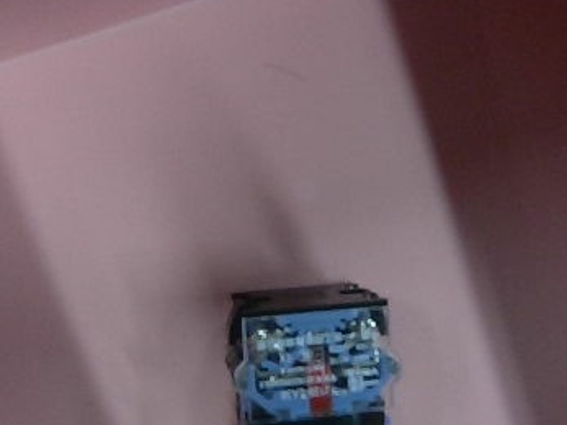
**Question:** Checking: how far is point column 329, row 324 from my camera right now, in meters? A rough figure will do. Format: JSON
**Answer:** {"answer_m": 0.16}

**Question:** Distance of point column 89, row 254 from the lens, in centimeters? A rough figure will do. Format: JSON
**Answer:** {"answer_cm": 18}

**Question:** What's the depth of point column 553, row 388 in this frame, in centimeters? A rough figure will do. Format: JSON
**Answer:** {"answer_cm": 20}

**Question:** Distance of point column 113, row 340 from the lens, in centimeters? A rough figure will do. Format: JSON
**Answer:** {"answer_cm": 18}

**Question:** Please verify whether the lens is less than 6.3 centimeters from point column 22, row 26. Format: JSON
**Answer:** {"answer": false}

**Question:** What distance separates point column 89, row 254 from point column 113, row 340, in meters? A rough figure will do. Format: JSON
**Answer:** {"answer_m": 0.02}

